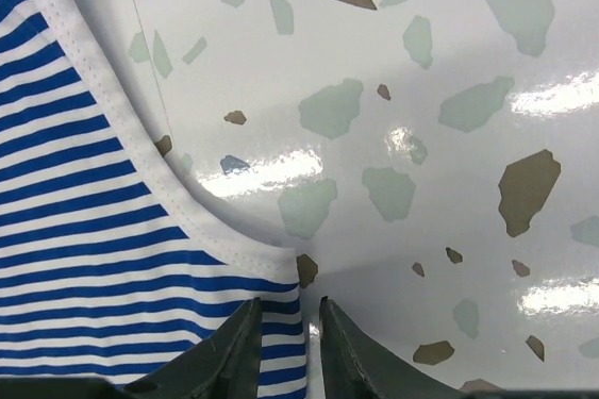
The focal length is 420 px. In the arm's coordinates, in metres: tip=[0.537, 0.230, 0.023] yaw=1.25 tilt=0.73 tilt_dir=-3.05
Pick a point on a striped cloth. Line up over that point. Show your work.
Striped cloth: pixel (87, 268)
Where the gripper would land: (291, 308)
Gap right in the image: about -0.092 m
Gap up in the image: about 0.008 m
Image right, in the arm's axes = (cos(yaw), sin(yaw)) = (cos(1.25), sin(1.25)) = (0.315, 0.949)
Image up, in the arm's axes = (-sin(yaw), cos(yaw)) = (-0.949, 0.315)
Move = gap right * image right + gap up * image up = -0.092 * (0.315, 0.949) + 0.008 * (-0.949, 0.315) = (-0.037, -0.085) m
Goal = tip + move = (0.537, 0.230) + (-0.037, -0.085) = (0.500, 0.145) m
Distance to move = sqrt((-0.037)^2 + (-0.085)^2) = 0.093 m
Already lined up (within 0.02 m)? 0.093 >= 0.02, so no
